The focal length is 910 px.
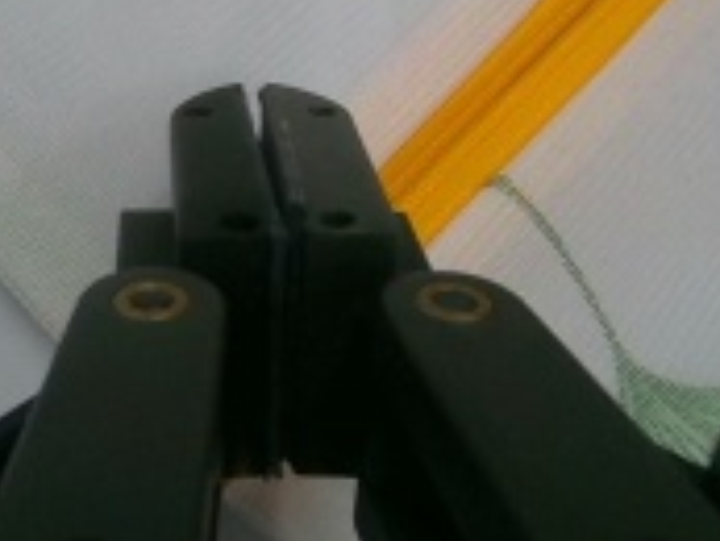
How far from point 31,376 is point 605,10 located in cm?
9.5

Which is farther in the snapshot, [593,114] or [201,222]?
[593,114]

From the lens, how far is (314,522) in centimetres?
10.0

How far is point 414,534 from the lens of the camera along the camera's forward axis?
7.4 cm

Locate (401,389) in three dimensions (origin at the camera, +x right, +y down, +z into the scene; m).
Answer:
(0.003, 0.009, 0.072)

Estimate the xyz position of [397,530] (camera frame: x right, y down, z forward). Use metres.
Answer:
(0.003, 0.021, 0.077)

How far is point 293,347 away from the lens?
0.269 feet

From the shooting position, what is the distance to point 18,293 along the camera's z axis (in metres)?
0.10

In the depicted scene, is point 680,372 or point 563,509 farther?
point 680,372

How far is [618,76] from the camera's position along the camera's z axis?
0.438ft

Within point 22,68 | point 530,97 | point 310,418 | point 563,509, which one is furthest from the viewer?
point 530,97

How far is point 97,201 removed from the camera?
10.7 centimetres

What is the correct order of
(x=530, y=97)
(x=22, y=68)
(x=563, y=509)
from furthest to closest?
(x=530, y=97) → (x=22, y=68) → (x=563, y=509)

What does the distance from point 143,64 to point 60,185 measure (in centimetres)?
2.0

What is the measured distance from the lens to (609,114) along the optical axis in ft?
0.43

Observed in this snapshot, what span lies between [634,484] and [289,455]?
33 mm

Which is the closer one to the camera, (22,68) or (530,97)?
(22,68)

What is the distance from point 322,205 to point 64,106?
46 millimetres

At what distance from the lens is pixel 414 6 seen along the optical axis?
127 mm

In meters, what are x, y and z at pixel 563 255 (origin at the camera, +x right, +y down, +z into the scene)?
(0.025, -0.002, 0.122)

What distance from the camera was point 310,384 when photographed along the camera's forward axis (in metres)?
0.08

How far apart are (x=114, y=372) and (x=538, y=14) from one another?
92mm

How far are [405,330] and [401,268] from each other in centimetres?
1.3
